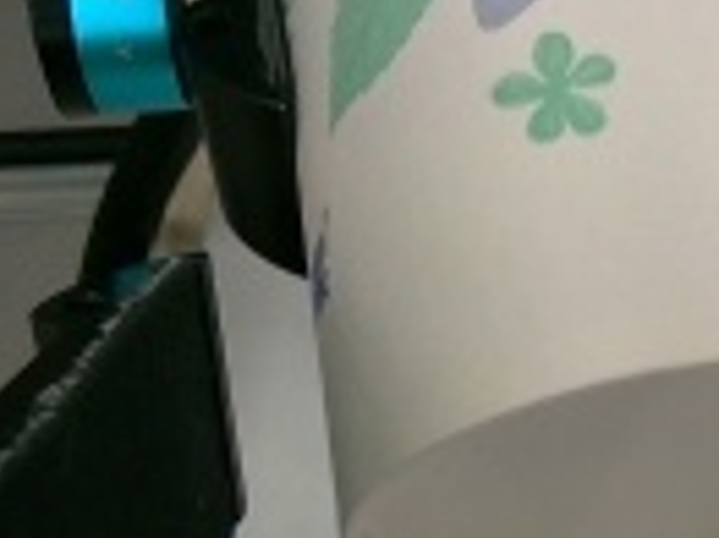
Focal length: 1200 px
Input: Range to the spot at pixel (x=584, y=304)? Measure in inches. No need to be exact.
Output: around 3 in
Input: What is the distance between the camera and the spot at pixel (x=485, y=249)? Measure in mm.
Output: around 94 mm
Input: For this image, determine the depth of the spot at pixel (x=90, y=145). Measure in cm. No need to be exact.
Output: around 149 cm
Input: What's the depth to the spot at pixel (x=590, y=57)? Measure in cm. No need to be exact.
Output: around 10 cm
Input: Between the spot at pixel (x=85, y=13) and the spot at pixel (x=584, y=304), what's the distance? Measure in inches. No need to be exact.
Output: around 3 in
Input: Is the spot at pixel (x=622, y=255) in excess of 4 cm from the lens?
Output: yes
